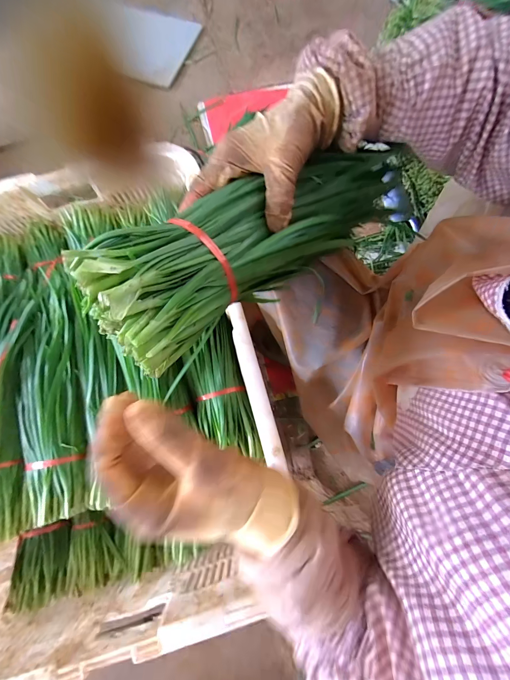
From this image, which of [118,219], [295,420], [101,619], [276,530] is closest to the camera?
[276,530]

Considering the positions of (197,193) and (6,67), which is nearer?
(197,193)

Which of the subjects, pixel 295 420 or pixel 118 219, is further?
pixel 295 420

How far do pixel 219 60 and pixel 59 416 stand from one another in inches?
52.69

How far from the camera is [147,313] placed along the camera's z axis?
18.1cm

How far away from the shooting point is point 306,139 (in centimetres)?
22.7

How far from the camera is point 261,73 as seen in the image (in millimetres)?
1012

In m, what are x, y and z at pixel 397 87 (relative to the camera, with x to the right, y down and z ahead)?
(0.118, -0.209, 0.225)

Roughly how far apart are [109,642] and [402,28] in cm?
153.9

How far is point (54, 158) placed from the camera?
950mm

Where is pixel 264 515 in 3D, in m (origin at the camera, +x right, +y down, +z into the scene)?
(0.006, 0.115, 0.177)

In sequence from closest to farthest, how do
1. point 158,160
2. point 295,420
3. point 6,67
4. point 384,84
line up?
point 384,84 < point 158,160 < point 295,420 < point 6,67

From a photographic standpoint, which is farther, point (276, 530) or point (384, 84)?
point (384, 84)

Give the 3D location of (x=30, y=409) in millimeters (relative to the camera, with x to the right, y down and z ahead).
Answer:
(-323, 100, 390)

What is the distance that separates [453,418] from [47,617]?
56.8 cm

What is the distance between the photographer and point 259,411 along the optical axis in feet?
1.16

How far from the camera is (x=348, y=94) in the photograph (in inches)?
8.53

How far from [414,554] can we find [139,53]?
1658 millimetres

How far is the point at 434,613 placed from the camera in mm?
155

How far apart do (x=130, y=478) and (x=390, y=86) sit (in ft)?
1.17

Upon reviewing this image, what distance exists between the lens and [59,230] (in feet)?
1.68

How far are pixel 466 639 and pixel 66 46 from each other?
5.600 feet

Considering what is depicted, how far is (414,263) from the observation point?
1.161 ft
